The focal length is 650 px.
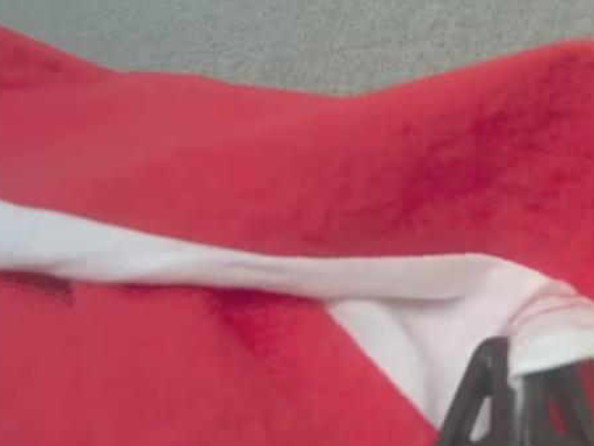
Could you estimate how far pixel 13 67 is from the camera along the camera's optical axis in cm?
21.8

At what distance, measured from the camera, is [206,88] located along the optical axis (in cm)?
19.1

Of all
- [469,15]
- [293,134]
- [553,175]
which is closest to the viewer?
[553,175]

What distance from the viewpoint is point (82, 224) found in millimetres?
140

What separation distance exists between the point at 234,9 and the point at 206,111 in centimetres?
7.6

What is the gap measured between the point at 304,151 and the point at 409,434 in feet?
0.169

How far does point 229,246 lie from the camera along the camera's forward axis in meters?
0.125

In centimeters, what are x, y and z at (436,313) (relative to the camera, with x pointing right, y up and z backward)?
(2.4, -1.6, -11.3)

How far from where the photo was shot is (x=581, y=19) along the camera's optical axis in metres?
0.154

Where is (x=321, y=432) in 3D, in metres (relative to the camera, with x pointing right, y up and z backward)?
(0.003, -0.033, -0.105)

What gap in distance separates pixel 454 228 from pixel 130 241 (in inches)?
2.33

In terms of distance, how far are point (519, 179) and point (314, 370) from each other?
48 mm

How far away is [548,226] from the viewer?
10.3 centimetres

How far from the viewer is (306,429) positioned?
10.5 cm

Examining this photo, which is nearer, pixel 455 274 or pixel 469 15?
pixel 455 274

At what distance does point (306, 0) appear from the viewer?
0.221 metres

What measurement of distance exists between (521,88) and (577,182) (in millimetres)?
17

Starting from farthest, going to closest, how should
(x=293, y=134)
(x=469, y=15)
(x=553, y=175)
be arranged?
(x=469, y=15)
(x=293, y=134)
(x=553, y=175)

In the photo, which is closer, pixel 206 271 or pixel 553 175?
pixel 553 175

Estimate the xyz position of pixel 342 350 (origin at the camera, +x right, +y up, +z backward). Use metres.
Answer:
(0.008, -0.022, -0.117)

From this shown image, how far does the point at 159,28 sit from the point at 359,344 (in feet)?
0.571

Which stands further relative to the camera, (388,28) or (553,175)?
(388,28)

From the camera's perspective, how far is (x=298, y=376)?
4.53 inches
